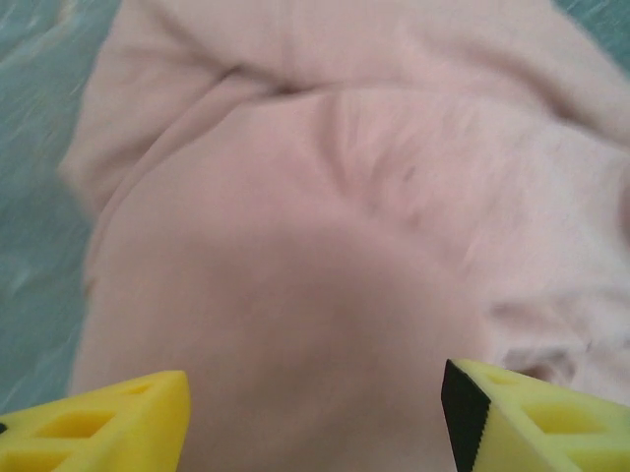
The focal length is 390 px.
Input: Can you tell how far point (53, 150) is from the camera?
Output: The distance between the lens and point (53, 150) is 19 cm.
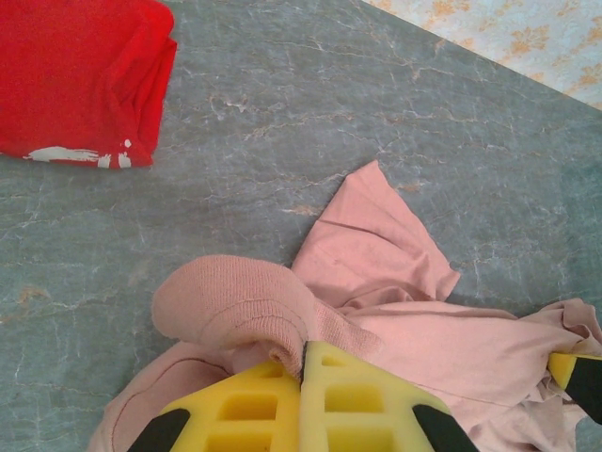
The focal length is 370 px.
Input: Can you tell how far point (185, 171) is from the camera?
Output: The distance between the lens and point (185, 171) is 34 cm.
